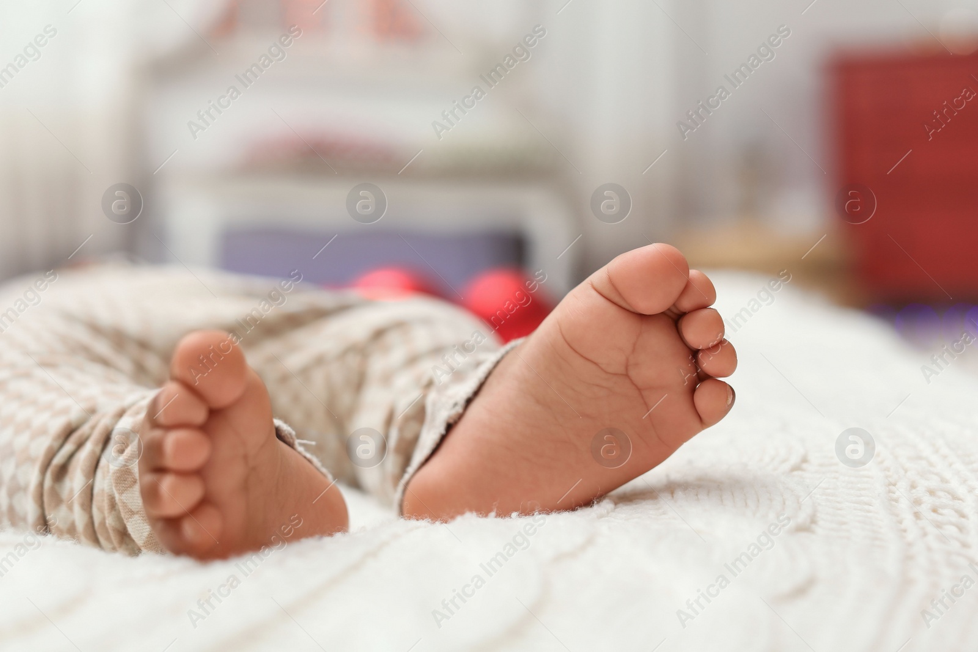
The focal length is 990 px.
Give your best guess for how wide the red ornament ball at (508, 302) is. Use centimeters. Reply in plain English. The real-world width of the red ornament ball at (508, 302) is close to 7.0 centimeters.
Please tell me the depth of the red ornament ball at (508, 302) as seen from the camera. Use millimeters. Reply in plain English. Measured from the camera, the red ornament ball at (508, 302) is 817 millimeters away.
